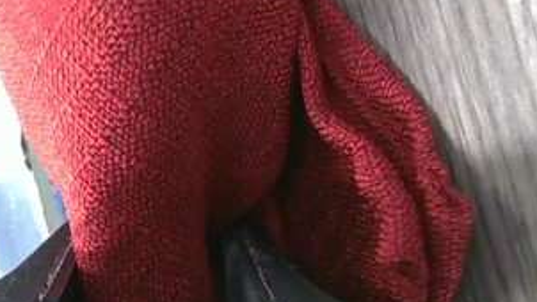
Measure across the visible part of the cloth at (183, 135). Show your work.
True size ≈ 5.5 cm
Edge pixels: (50, 177), (395, 71)
Size in the image = √((395 - 50)² + (177 - 71)²) = 361 px
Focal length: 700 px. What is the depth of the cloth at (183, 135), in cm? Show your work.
Depth = focal length × true size / size in the image = 700 × 5.5 / 361 = 10.7 cm
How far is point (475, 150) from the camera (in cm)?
9.2
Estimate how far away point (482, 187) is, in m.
0.092
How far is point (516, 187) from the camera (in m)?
0.087
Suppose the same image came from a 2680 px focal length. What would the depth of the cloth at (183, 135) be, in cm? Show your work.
Depth = focal length × true size / size in the image = 2680 × 5.5 / 361 = 40.8 cm
